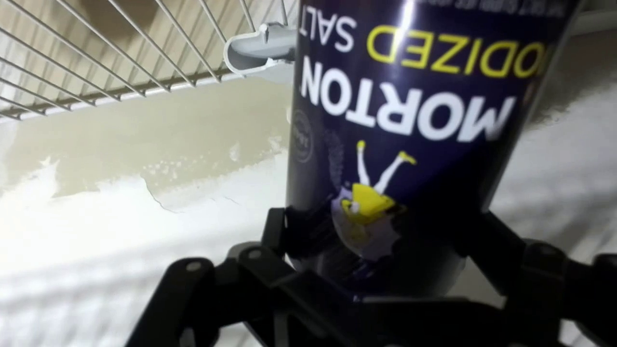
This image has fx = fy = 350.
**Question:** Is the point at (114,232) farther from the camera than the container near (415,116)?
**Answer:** Yes

